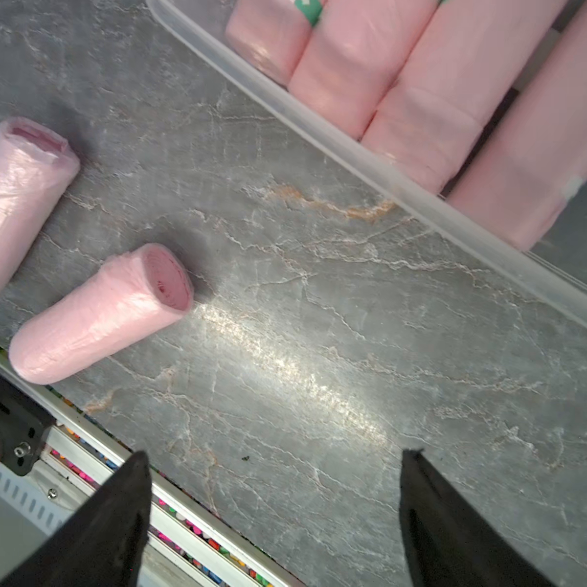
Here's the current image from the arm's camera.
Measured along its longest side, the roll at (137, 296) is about 13.9 centimeters.
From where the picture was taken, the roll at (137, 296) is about 20.7 centimeters away.
